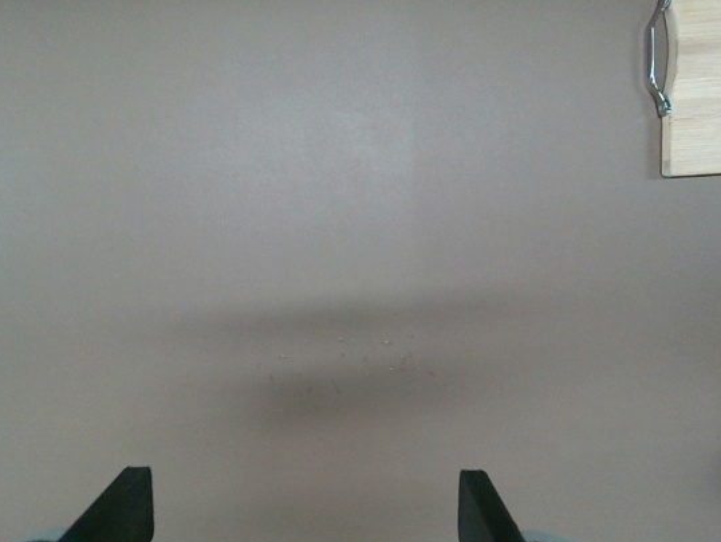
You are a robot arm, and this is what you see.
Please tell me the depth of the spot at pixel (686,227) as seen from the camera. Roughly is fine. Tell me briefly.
Depth: 549 millimeters.
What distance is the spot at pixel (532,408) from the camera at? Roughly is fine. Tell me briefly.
567 millimeters.
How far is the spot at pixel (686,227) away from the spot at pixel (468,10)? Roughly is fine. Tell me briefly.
It's about 315 millimeters.
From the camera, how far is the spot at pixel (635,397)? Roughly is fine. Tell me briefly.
Roughly 569 millimeters.
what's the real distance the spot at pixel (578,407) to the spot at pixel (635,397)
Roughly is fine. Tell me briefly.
Roughly 63 millimeters.
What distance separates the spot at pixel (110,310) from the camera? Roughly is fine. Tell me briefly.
I'd estimate 542 millimeters.
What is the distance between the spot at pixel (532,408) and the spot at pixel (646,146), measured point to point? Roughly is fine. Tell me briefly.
It's about 295 millimeters.
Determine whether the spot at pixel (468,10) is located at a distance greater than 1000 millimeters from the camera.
no
